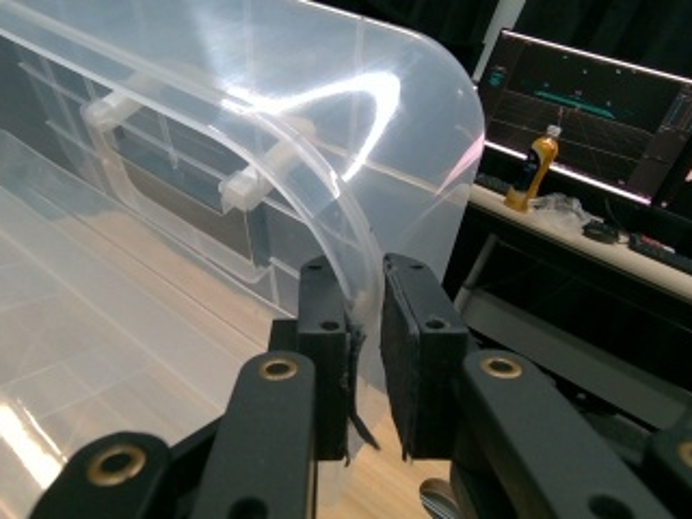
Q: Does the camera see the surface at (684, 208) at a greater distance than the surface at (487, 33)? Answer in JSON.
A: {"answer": false}
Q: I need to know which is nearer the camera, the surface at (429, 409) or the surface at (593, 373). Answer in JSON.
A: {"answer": "surface at (429, 409)"}
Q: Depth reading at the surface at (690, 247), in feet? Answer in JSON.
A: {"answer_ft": 4.7}
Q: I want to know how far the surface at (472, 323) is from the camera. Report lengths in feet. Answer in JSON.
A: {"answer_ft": 5.5}
